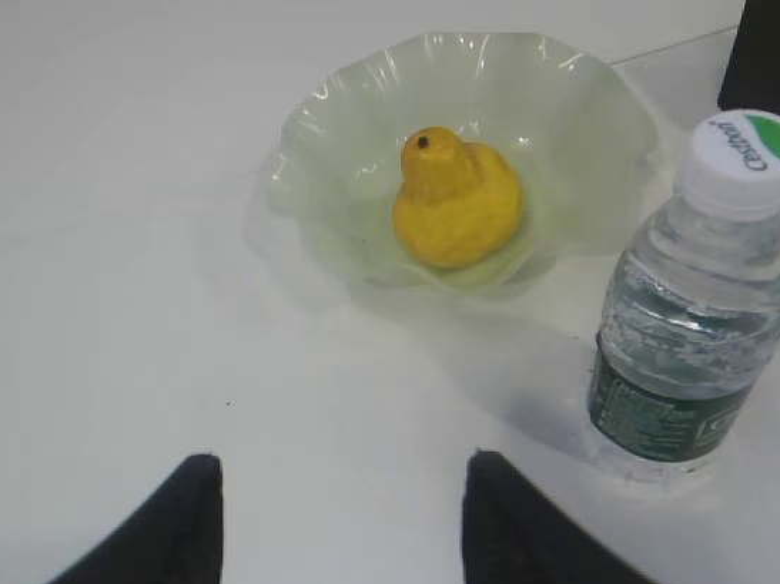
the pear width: 3 inches
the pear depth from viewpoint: 15 inches
